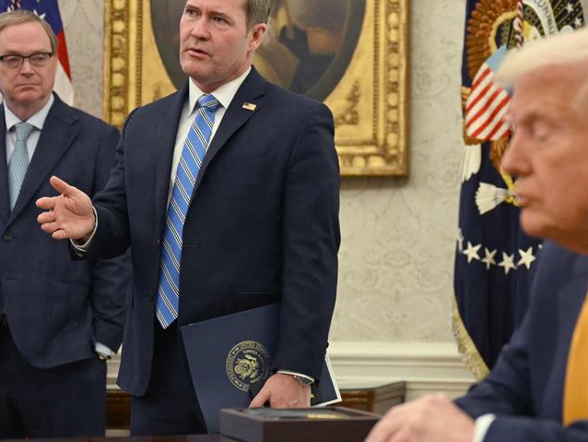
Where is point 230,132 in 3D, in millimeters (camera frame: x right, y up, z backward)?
(-178, 249, -3409)

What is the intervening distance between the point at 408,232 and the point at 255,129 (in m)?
2.45

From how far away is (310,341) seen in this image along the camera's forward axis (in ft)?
10.7

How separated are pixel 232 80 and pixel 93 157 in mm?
1000

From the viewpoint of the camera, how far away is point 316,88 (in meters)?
5.78

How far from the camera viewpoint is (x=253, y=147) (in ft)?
11.2

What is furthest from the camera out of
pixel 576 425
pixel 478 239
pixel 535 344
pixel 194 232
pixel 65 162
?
pixel 478 239

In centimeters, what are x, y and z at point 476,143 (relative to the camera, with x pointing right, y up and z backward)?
(80, 34, -530)

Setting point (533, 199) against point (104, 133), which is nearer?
point (533, 199)

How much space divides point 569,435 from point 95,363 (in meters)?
2.78

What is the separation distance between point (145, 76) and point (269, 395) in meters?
3.01

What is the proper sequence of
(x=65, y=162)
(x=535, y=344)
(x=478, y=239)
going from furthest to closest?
(x=478, y=239) > (x=65, y=162) > (x=535, y=344)

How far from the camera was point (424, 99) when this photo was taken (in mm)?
5758

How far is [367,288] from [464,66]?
3.85 feet

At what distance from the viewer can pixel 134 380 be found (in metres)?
3.26

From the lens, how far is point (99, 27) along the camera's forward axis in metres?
5.99

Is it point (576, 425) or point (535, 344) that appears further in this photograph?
point (535, 344)

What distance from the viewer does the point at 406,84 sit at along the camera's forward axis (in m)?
5.70

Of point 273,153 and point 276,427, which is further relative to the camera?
point 273,153

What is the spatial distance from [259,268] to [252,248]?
0.06m

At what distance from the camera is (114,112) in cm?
586

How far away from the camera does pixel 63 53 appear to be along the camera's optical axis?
561 cm

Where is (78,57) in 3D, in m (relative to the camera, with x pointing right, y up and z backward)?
(-1.06, 0.81, -5.99)
